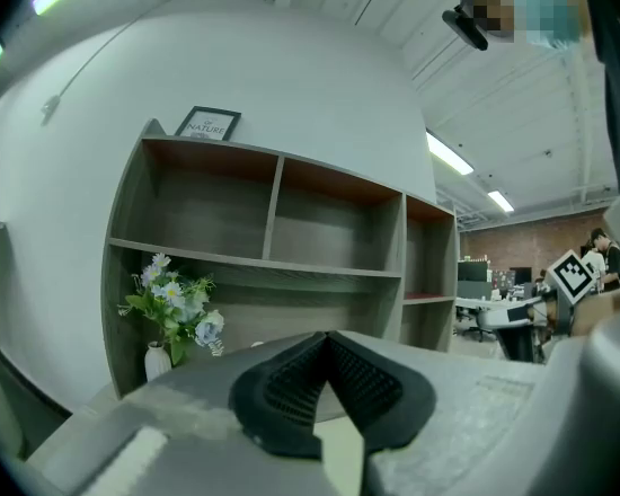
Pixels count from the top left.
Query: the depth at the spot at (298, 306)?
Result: Roughly 42.1 centimeters.
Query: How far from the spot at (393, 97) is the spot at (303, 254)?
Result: They're about 91.3 centimeters apart.
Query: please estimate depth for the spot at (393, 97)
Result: Its depth is about 62.5 centimeters.
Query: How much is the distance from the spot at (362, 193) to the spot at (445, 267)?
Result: Looks like 38.0 centimeters.
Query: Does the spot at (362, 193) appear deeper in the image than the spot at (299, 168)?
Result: Yes.
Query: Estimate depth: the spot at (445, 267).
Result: I'd estimate 46.4 centimeters.
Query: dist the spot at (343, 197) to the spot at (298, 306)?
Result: Around 32.0 centimeters, point to point.
